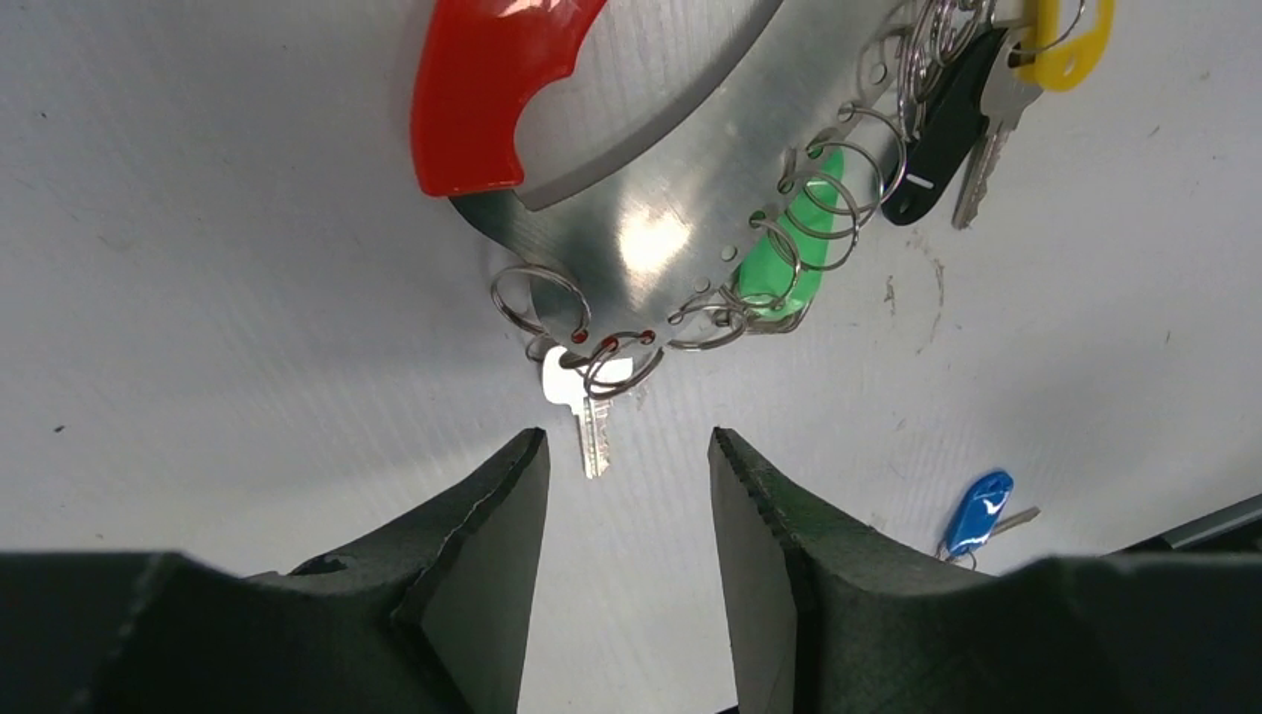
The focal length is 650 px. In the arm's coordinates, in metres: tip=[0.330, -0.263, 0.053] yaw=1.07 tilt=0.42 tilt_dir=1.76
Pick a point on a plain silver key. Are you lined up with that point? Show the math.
Plain silver key: at (1009, 95)
Going straight down, the gripper lands at: (597, 369)
Gap right in the image ≈ 0.108 m
Gap up in the image ≈ 0.064 m
Image right, in the arm's axes = (cos(yaw), sin(yaw)) = (cos(1.07), sin(1.07)) = (0.480, 0.877)
Image up, in the arm's axes = (-sin(yaw), cos(yaw)) = (-0.877, 0.480)
Move = gap right × image right + gap up × image up = 0.108 × (0.480, 0.877) + 0.064 × (-0.877, 0.480) = (-0.004, 0.125) m
Goal = tip + move = (0.330, -0.263) + (-0.004, 0.125) = (0.326, -0.138) m
Length of the move = √((-0.004)² + 0.125²) = 0.125 m
Lined up (within 0.02 m)? 0.125 ≥ 0.02, so no
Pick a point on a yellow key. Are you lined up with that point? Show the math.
Yellow key: at (1063, 66)
Going straight down, the gripper lands at: (597, 369)
Gap right in the image ≈ 0.120 m
Gap up in the image ≈ 0.070 m
Image right, in the arm's axes = (cos(yaw), sin(yaw)) = (cos(1.07), sin(1.07)) = (0.480, 0.877)
Image up, in the arm's axes = (-sin(yaw), cos(yaw)) = (-0.877, 0.480)
Move = gap right × image right + gap up × image up = 0.120 × (0.480, 0.877) + 0.070 × (-0.877, 0.480) = (-0.004, 0.139) m
Goal = tip + move = (0.330, -0.263) + (-0.004, 0.139) = (0.326, -0.124) m
Length of the move = √((-0.004)² + 0.139²) = 0.139 m
Lined up (within 0.02 m)? 0.139 ≥ 0.02, so no
